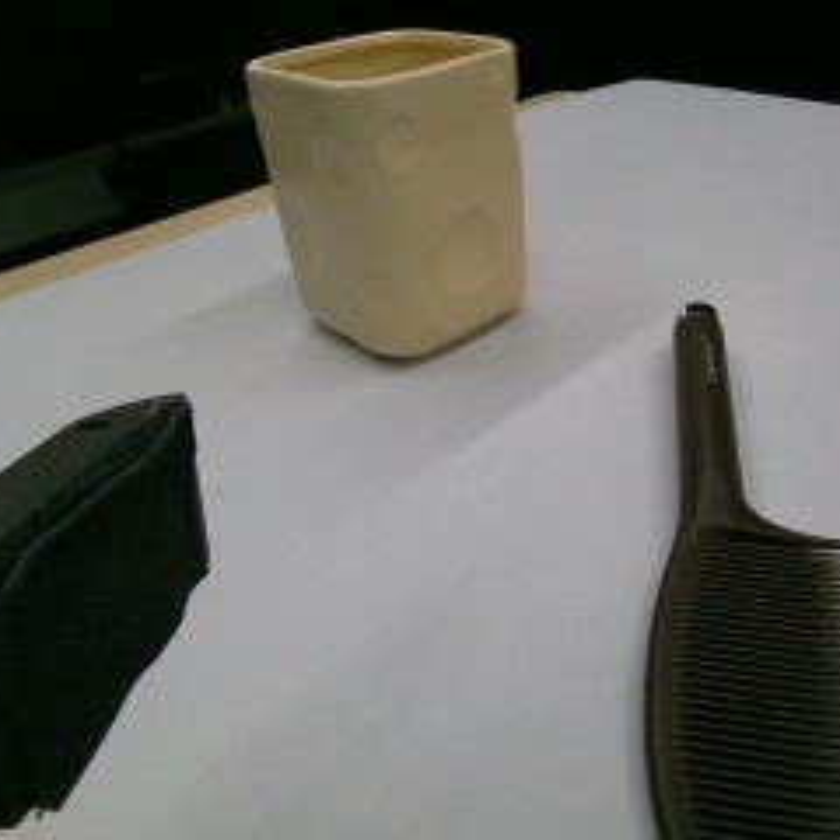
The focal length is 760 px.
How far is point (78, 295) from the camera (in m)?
0.383
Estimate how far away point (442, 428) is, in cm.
27.3
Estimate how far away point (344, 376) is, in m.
0.305
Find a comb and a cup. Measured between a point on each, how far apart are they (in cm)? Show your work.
Comb: at (747, 645), depth ≈ 18.5 cm
Cup: at (397, 183), depth ≈ 26.2 cm
Offset in the image plane ≈ 16.8 cm
Depth offset = 26.2 − 18.5 = 7.7 cm
Total distance = √(offset in the image plane² + depth offset²) = √(16.8² + 7.7²) = 18.5 cm
